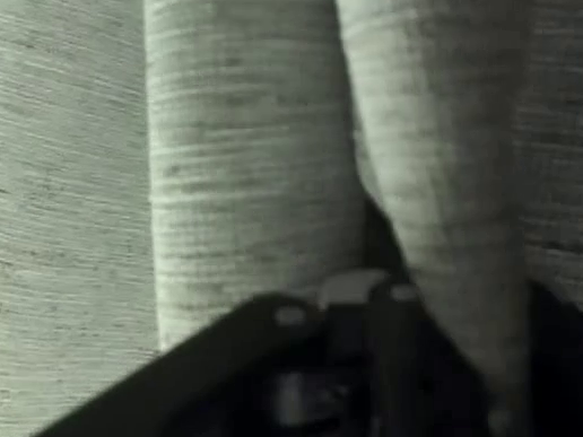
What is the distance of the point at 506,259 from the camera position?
0.128 m

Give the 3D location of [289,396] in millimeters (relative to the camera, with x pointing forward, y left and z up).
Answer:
(122, 0, -25)

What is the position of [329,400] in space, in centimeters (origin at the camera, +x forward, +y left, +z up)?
(12.6, -0.5, -2.7)

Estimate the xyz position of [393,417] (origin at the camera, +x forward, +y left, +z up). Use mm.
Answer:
(96, -11, -22)

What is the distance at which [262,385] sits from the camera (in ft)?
0.379

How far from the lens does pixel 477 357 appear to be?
0.125 metres

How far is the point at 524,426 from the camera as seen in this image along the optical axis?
0.117 meters

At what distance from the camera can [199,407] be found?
0.103 m

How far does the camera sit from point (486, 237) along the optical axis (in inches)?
4.96

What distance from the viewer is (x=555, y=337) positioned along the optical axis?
0.118 m

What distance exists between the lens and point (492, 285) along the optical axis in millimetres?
126

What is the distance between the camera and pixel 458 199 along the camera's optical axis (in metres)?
0.125
